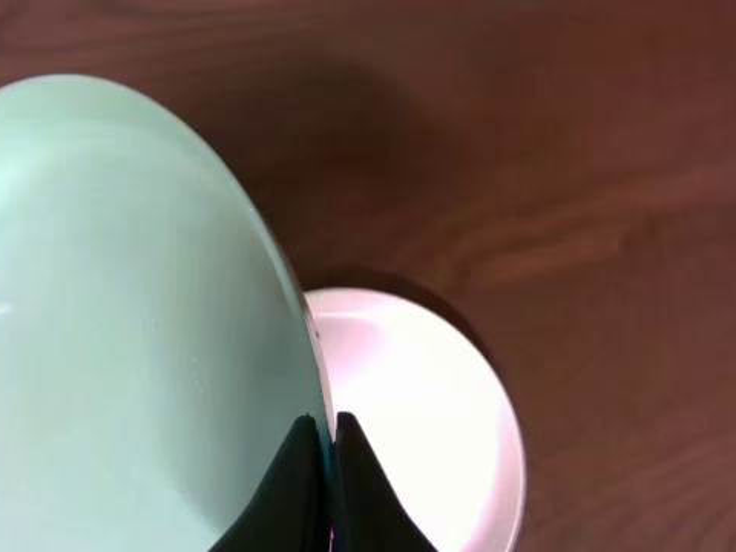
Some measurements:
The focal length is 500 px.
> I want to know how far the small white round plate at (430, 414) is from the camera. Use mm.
288
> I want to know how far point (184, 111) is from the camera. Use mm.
322
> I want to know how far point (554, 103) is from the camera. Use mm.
337
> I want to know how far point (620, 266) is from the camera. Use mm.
315
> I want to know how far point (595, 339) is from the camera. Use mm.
304
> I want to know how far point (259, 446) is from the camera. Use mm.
113
